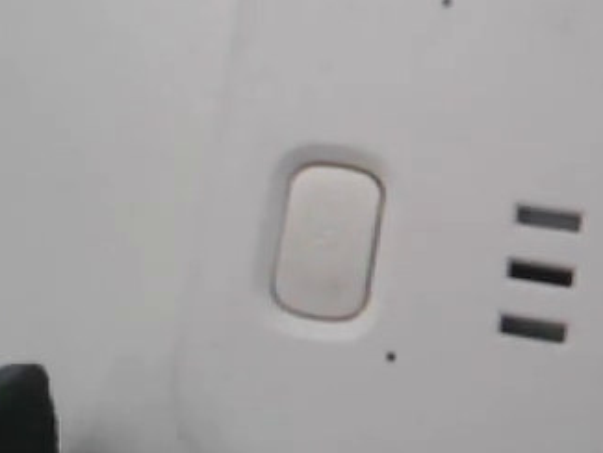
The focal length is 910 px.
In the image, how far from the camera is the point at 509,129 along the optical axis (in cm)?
9.9

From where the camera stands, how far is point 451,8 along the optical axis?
4.03 inches

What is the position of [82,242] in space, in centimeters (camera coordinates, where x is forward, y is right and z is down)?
(13.9, -3.2, 0.2)

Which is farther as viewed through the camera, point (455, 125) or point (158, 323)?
point (158, 323)

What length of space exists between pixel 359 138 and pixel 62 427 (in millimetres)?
66

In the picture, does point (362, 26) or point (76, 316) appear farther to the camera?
point (76, 316)

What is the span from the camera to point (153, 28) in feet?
0.464

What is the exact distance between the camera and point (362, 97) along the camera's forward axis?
10.2 centimetres

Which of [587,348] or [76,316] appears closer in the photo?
[587,348]

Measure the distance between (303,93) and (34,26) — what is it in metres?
0.059

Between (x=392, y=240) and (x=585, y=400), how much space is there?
0.087ft

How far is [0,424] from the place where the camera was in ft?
0.353

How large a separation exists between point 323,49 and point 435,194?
0.069 ft

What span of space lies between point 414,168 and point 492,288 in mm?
16

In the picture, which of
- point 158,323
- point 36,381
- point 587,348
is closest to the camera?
point 587,348

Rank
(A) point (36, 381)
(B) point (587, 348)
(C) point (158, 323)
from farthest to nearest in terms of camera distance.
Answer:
(C) point (158, 323) > (A) point (36, 381) > (B) point (587, 348)

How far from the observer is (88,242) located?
13.9 cm

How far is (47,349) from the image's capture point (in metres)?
0.138

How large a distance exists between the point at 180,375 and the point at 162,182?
0.043m

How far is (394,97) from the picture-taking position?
4.01 inches

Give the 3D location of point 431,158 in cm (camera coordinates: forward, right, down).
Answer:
(10.0, 1.4, -0.8)

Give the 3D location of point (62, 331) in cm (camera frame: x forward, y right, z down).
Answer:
(13.8, -3.4, 1.5)

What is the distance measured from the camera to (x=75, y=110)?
14.2cm
